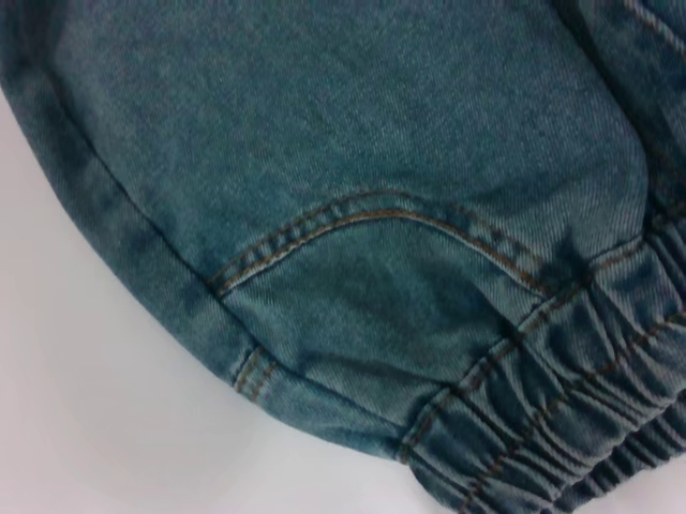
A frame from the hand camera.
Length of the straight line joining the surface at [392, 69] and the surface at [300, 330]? approx 9.6 cm
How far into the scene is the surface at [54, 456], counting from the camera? Close to 24.4 cm.
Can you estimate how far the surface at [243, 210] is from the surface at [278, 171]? approx 1.9 cm
